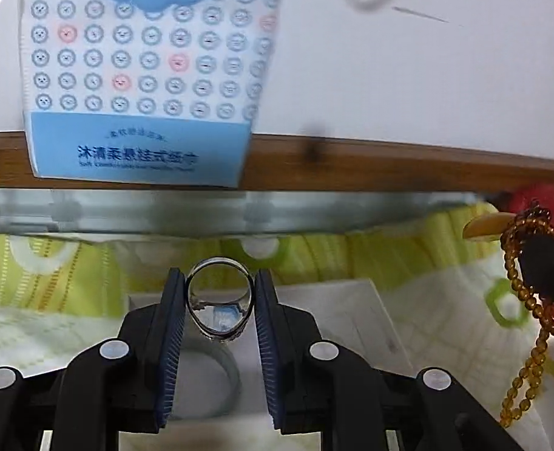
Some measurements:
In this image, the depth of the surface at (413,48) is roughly 303 millimeters.
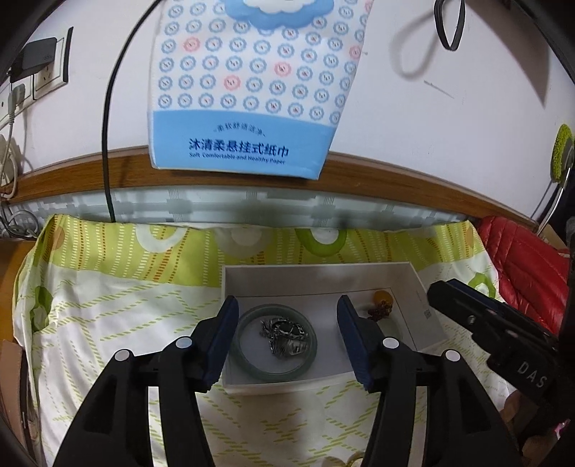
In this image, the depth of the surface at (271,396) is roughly 139 millimeters.
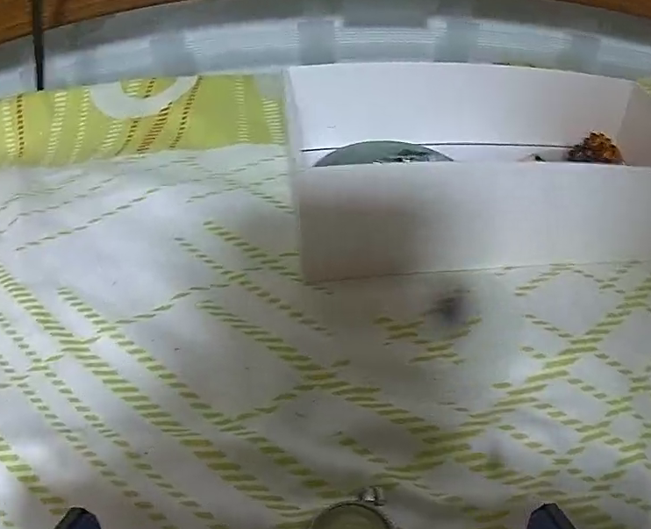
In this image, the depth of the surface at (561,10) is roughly 325 millimeters.
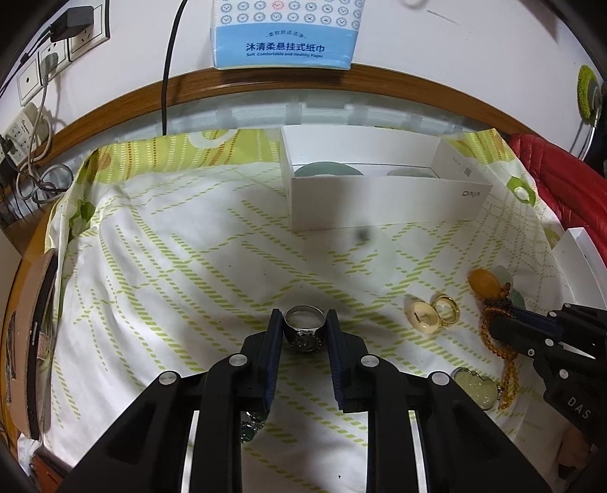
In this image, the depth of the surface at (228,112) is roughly 266 millimeters.
